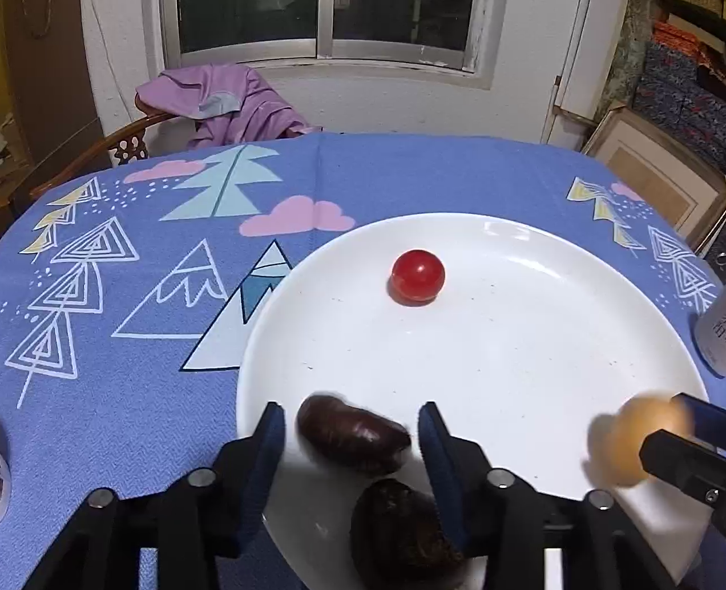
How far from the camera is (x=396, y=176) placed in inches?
12.51

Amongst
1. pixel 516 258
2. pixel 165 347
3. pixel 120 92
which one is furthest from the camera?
pixel 120 92

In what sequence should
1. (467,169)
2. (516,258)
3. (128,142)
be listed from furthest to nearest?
(128,142) → (467,169) → (516,258)

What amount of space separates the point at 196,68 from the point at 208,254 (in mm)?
810

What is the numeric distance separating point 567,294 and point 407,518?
0.624ft

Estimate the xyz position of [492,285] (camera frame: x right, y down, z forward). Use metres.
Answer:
(0.086, -0.008, 0.223)

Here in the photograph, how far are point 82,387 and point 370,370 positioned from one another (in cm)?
17.0

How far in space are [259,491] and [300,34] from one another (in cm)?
133.4

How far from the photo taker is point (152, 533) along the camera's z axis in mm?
57

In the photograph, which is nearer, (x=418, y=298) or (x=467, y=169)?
(x=418, y=298)

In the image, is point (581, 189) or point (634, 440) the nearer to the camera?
point (634, 440)

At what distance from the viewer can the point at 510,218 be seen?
0.294 m

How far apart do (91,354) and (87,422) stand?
0.158 feet

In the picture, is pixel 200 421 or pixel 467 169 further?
pixel 467 169

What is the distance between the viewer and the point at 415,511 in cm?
9.7

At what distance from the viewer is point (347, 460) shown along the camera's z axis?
0.351 ft

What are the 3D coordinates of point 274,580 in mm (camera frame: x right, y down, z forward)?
(-35, 113, 102)

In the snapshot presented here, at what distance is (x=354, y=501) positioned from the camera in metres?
0.113

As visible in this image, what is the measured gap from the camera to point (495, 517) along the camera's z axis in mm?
64

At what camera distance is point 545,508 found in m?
0.066

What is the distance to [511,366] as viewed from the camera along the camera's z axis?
179 mm

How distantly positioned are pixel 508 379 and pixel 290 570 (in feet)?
0.465

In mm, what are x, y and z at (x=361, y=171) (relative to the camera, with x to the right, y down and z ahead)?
(-1, -117, 317)
